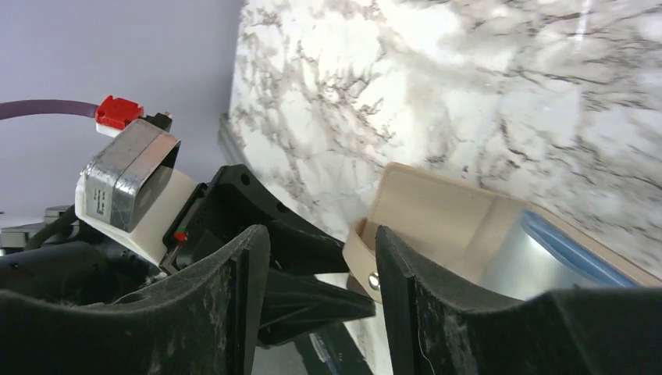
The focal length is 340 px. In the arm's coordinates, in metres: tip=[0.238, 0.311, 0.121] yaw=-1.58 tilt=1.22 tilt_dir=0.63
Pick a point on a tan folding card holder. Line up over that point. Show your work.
Tan folding card holder: at (453, 219)
Where the gripper would land: (437, 221)
Offset right in the picture ≈ 0.005 m
Offset up in the picture ≈ 0.001 m
Picture right, in the arm's axes = (cos(yaw), sin(yaw)) = (cos(-1.58), sin(-1.58)) = (-0.009, -1.000)
Picture up, in the arm's axes = (-sin(yaw), cos(yaw)) = (1.000, -0.009)
Move = offset right × picture right + offset up × picture up = 0.005 × (-0.009, -1.000) + 0.001 × (1.000, -0.009) = (0.001, -0.005) m
New position = tip + move = (0.238, 0.311) + (0.001, -0.005) = (0.239, 0.306) m
Length of the move = √(0.001² + (-0.005)²) = 0.005 m
Lined up to begin with (within 0.02 m)? 0.005 < 0.02, so yes
